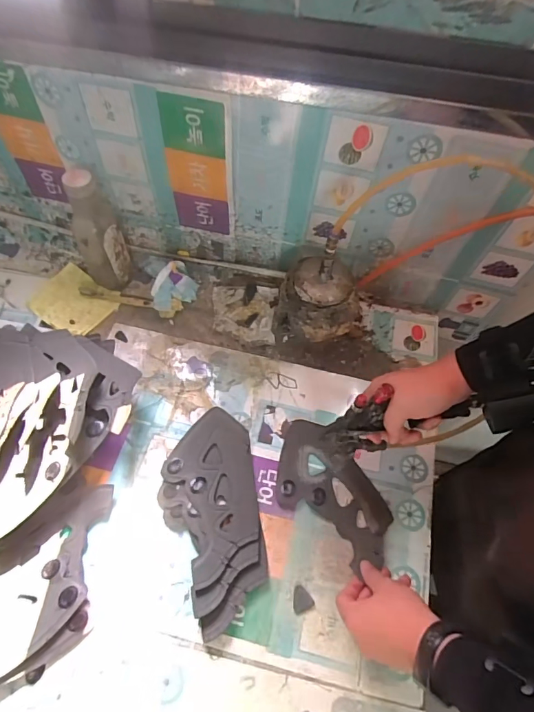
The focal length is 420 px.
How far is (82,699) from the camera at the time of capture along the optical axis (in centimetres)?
47.1

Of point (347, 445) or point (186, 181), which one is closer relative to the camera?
point (347, 445)

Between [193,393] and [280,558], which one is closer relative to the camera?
[280,558]

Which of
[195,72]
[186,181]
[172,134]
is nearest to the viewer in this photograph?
[195,72]

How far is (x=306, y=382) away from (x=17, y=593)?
0.467 m

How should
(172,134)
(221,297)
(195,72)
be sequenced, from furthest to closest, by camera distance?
(221,297) → (172,134) → (195,72)

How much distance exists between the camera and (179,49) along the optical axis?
47.0 cm

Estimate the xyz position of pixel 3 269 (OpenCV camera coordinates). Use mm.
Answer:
(-485, -159, 772)

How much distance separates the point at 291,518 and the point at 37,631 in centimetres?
32.4

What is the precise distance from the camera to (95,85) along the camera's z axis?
20.93 inches

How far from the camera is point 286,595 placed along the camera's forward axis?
519 mm

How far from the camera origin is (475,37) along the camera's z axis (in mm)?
403

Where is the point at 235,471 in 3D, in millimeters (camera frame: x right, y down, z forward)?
(-44, 160, 582)

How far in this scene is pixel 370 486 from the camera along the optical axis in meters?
0.583

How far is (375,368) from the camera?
26.57 inches

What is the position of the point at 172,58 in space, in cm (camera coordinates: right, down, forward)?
(-10.9, -34.1, 48.1)

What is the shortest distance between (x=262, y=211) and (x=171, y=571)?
20.46 inches

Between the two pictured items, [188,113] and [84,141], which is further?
[84,141]

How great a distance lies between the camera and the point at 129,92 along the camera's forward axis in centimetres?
53.0

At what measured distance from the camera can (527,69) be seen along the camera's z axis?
411mm

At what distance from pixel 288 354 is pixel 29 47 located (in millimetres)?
527

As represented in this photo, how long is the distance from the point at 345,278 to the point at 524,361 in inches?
10.38

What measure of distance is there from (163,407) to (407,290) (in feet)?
1.471
